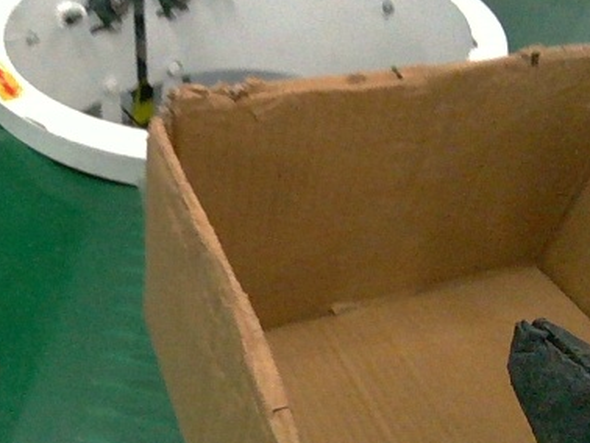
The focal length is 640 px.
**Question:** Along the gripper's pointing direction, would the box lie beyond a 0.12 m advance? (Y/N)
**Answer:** Y

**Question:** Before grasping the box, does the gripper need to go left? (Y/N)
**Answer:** N

